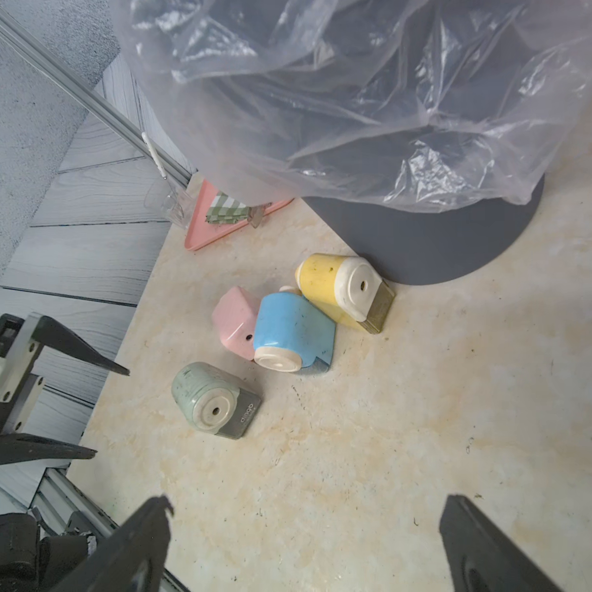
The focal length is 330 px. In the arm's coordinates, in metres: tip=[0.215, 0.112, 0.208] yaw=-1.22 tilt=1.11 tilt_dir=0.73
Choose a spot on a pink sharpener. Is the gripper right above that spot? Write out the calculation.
Pink sharpener: at (237, 309)
Where the gripper would land: (478, 514)
Gap right in the image ≈ -0.194 m
Gap up in the image ≈ 0.185 m
Image right, in the arm's axes = (cos(yaw), sin(yaw)) = (cos(-1.22), sin(-1.22)) = (0.344, -0.939)
Image up, in the arm's axes = (-sin(yaw), cos(yaw)) = (0.939, 0.344)
Move = gap right · image right + gap up · image up = -0.194 · (0.344, -0.939) + 0.185 · (0.939, 0.344) = (0.107, 0.246) m
Goal = tip + move = (0.215, 0.112) + (0.107, 0.246) = (0.322, 0.358) m
Length of the move = √(0.107² + 0.246²) = 0.268 m
Lined up (within 0.02 m)? 0.268 ≥ 0.02, so no
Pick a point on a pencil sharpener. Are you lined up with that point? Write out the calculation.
Pencil sharpener: at (217, 403)
Where the gripper would land: (478, 514)
Gap right in the image ≈ -0.225 m
Gap up in the image ≈ 0.094 m
Image right, in the arm's axes = (cos(yaw), sin(yaw)) = (cos(-1.22), sin(-1.22)) = (0.344, -0.939)
Image up, in the arm's axes = (-sin(yaw), cos(yaw)) = (0.939, 0.344)
Move = gap right · image right + gap up · image up = -0.225 · (0.344, -0.939) + 0.094 · (0.939, 0.344) = (0.011, 0.244) m
Goal = tip + move = (0.215, 0.112) + (0.011, 0.244) = (0.226, 0.356) m
Length of the move = √(0.011² + 0.244²) = 0.244 m
Lined up (within 0.02 m)? 0.244 ≥ 0.02, so no
